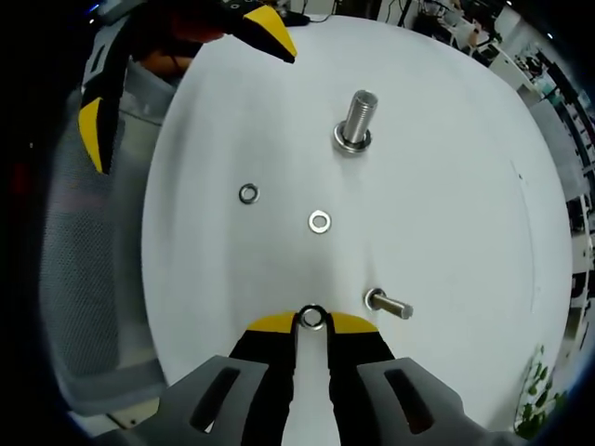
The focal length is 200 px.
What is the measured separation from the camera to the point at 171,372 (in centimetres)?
13.4

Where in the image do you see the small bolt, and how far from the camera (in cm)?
(389, 305), 12.0 cm

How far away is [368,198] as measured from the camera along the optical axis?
0.557ft

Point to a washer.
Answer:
[312,319]

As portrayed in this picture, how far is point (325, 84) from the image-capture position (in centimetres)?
19.9

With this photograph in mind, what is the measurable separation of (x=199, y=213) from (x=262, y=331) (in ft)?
0.437

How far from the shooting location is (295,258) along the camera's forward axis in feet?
0.524

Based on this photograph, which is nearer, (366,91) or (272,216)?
(366,91)

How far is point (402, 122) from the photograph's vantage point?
18.9 centimetres

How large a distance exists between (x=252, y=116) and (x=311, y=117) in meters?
0.065

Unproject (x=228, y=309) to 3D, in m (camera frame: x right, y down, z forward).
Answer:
(-0.066, 0.071, 0.151)

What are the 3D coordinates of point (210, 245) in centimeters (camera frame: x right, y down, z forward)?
(-8.3, 1.6, 16.1)

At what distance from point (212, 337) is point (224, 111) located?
0.241 meters

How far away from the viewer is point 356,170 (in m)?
0.175

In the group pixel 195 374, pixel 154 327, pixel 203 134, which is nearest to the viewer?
pixel 195 374

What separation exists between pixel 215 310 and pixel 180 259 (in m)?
0.058

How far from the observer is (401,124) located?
0.188 meters

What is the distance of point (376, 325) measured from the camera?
149 mm
